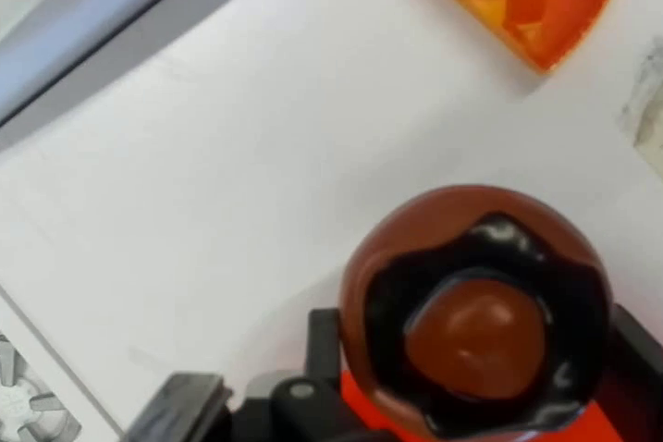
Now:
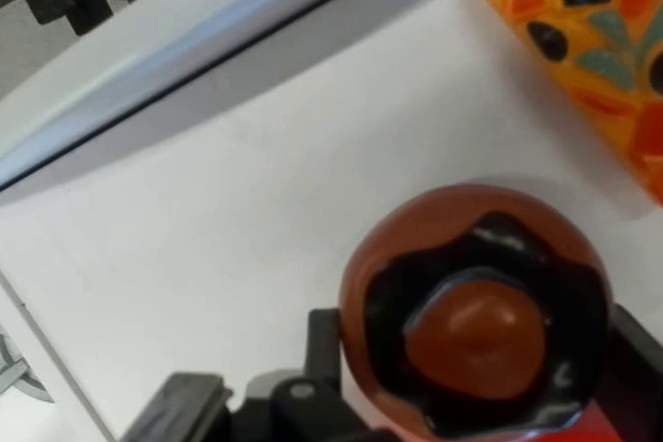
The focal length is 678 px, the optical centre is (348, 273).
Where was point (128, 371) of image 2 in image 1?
[95, 321]
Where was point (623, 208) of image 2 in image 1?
[512, 84]
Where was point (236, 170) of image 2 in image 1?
[172, 107]
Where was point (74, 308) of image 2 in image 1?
[37, 267]
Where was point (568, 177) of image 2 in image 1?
[462, 67]
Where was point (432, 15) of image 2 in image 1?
out of view
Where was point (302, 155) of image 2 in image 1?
[230, 84]
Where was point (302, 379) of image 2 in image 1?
on the gripper
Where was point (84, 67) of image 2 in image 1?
out of view
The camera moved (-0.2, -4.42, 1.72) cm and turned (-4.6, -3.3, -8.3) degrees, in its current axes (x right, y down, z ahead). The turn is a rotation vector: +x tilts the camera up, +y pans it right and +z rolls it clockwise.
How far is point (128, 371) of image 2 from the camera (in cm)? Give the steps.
Match in image 1: (95, 321)
Lens distortion: small
Without the rotation = (95, 321) rotated by (4.6, 3.3, 8.3) degrees = (138, 233)
Disparity in y = 233 − 371 = -138 px
Pixels from centre = 233 − 273 = -40 px
Depth = (focal length × move down − pixels from centre × move ahead) / disparity = (678 × (-4.42) − (-40) × 1.72) / (-138) = (-2996.76 − (-68.8)) / (-138) = -2927.96 / (-138) = 21.2 cm
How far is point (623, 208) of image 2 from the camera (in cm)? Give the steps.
Match in image 1: (512, 84)
Lens distortion: small
Without the rotation = (512, 84) rotated by (4.6, 3.3, 8.3) degrees = (589, 50)
Disparity in y = 50 − 208 = -158 px
Pixels from centre = 50 − 273 = -223 px
Depth = (focal length × move down − pixels from centre × move ahead) / disparity = (678 × (-4.42) − (-223) × 1.72) / (-158) = (-2996.76 − (-383.56)) / (-158) = -2613.2 / (-158) = 16.5 cm
